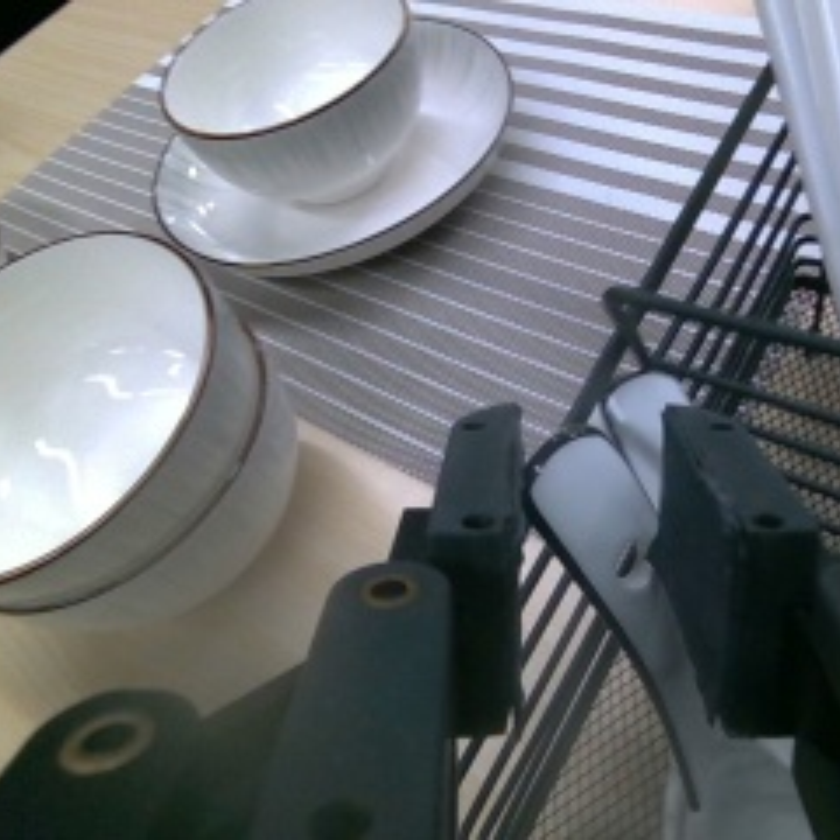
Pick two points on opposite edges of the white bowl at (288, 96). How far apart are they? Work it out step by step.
Real span: about 11.2 cm
Opposite edges: (162, 101), (418, 101)
Span in pixels = 418 - 162 = 256 px
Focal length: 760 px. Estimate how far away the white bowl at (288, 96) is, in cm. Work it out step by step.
Depth = focal length * real span / span in pixels = 760 * 11.2 / 256 = 33.2 cm
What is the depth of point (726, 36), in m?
0.391
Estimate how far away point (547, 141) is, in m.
0.374
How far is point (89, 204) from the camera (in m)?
0.430
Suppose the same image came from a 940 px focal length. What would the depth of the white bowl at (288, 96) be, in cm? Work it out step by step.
Depth = focal length * real span / span in pixels = 940 * 11.2 / 256 = 41.1 cm
